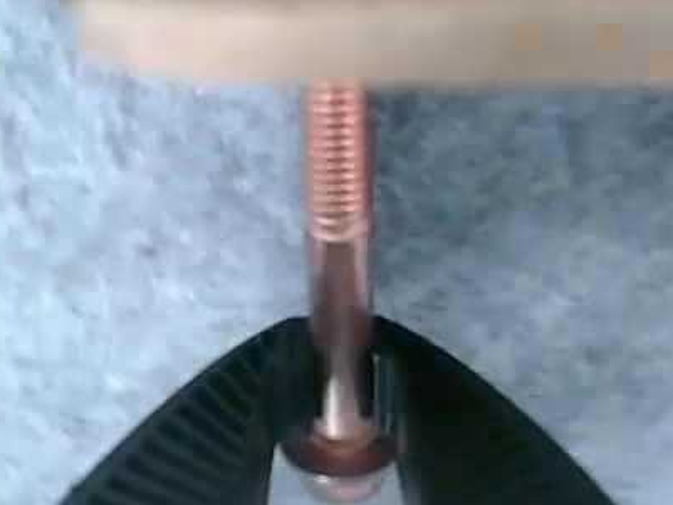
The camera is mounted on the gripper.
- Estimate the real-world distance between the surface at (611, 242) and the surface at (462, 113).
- 35mm
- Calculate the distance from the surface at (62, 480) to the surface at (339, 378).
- 91mm
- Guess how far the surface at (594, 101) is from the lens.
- 111mm
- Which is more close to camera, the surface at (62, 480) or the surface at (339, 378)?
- The surface at (339, 378)
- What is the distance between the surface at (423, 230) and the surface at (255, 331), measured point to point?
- 39mm
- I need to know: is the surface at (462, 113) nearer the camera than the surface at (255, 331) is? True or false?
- True
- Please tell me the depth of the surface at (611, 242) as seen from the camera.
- 125mm
